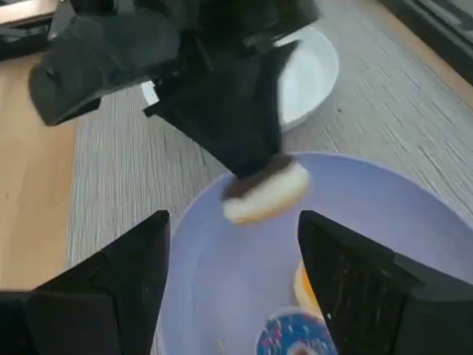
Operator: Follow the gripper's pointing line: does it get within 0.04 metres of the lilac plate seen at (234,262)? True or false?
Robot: false
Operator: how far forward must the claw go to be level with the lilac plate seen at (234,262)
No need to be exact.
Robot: Close to 0.09 metres.
